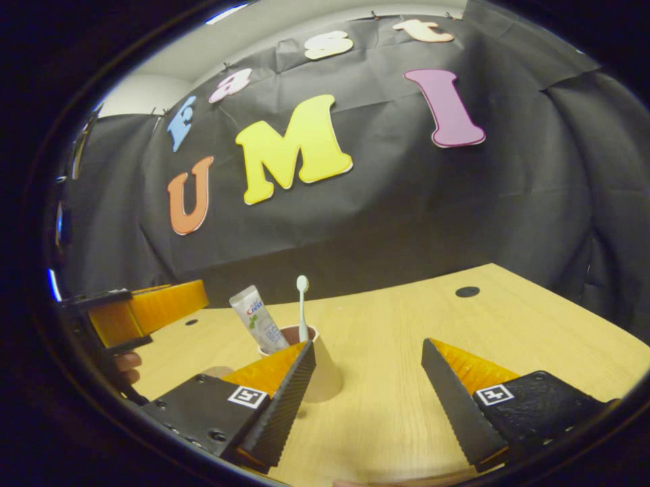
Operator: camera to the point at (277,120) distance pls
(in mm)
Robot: About 584 millimeters
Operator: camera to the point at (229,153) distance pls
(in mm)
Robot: About 649 millimeters
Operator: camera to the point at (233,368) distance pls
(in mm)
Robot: About 296 millimeters
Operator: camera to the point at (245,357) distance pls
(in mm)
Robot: About 333 millimeters
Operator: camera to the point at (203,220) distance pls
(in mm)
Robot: About 699 millimeters
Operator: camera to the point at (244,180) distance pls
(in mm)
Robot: About 632 millimeters
